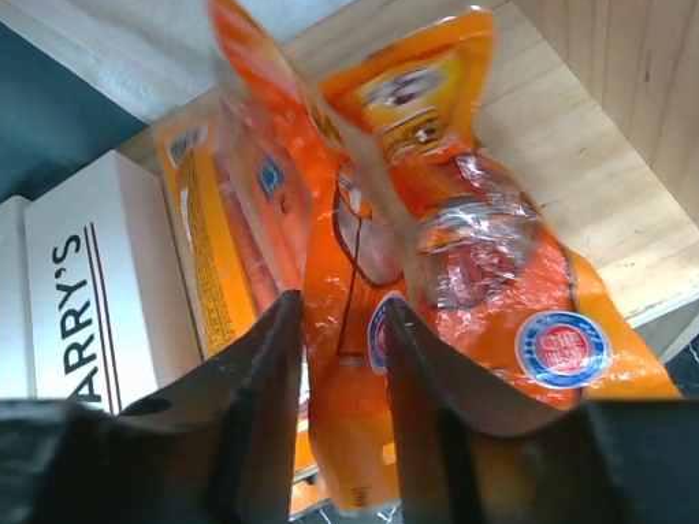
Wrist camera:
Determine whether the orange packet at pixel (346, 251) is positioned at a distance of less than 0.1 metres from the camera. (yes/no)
no

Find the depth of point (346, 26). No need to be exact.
0.26 metres

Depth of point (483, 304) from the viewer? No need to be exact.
0.16 metres

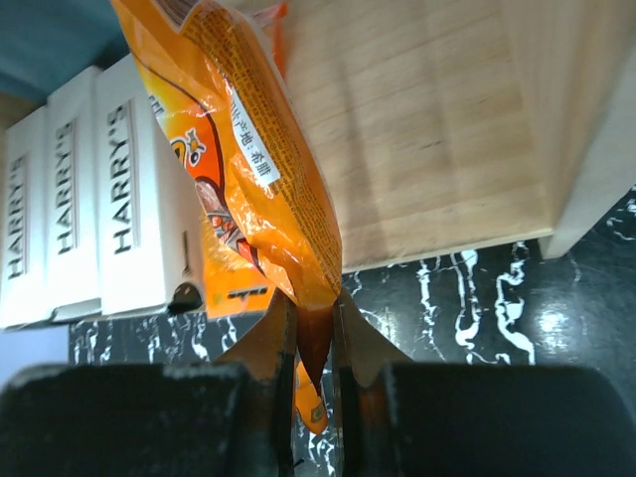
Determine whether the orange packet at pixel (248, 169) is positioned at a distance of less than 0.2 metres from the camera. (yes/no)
yes

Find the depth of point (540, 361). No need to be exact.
0.34 metres

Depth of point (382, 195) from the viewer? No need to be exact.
0.19 metres

